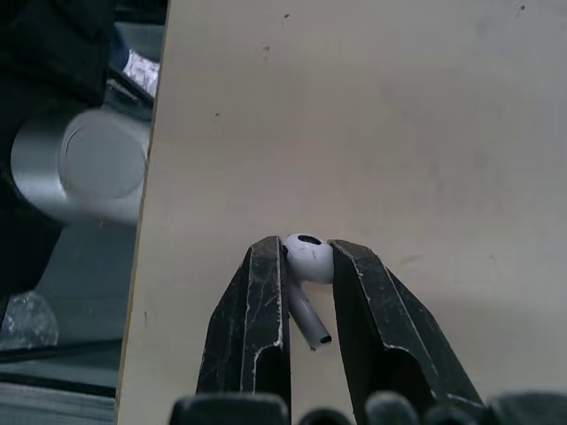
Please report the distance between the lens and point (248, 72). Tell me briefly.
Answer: Approximately 113 mm.
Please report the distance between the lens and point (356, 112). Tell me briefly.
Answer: Approximately 110 mm.
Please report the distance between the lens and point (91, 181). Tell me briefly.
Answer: Approximately 252 mm.
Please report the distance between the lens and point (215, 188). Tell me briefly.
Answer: Approximately 107 mm.
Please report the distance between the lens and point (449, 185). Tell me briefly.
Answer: Approximately 105 mm.
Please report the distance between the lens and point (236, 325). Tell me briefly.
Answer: Approximately 62 mm.
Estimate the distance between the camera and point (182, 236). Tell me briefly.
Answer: 105 mm from the camera.
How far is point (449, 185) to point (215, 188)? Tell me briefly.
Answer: Approximately 72 mm.
